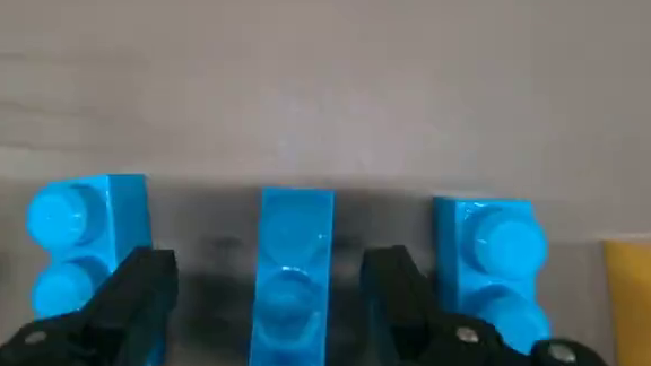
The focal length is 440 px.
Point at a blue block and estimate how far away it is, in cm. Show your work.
Position in the image: (297, 216)
Edges: (255, 285), (327, 290)
Span in the image = √((327 - 255)² + (290 - 285)²) = 72 px
Actual span ≈ 2.9 cm
Distance from the camera = focal length · actual span / span in the image = 440 · 2.9 / 72 = 17.7 cm
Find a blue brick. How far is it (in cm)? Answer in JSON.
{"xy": [88, 221], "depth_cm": 17.9}
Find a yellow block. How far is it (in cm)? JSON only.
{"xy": [631, 260], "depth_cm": 19.3}
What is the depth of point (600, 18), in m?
0.224
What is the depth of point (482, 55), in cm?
22.6
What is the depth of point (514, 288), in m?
0.173
